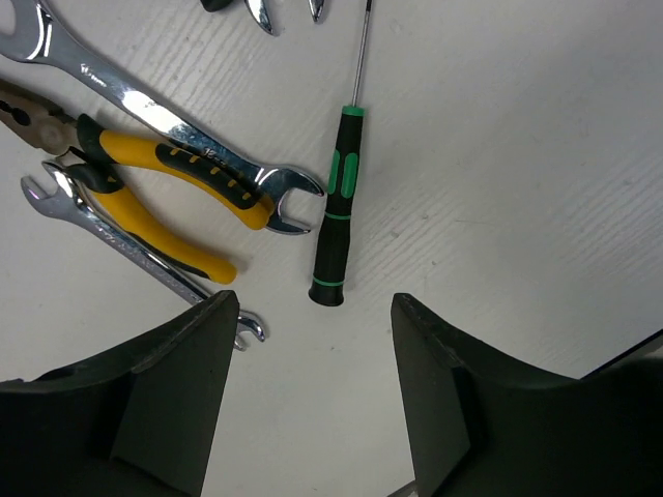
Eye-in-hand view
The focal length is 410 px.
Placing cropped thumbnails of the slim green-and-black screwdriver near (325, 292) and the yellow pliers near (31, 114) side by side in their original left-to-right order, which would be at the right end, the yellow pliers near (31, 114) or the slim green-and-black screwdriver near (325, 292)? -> The slim green-and-black screwdriver
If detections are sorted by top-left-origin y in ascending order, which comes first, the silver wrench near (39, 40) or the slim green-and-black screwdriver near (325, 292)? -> The silver wrench
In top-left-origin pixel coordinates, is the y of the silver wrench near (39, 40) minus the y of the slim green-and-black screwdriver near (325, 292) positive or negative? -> Negative
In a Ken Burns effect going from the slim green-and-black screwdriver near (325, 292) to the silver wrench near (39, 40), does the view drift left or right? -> Left
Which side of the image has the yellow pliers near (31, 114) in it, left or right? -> Left
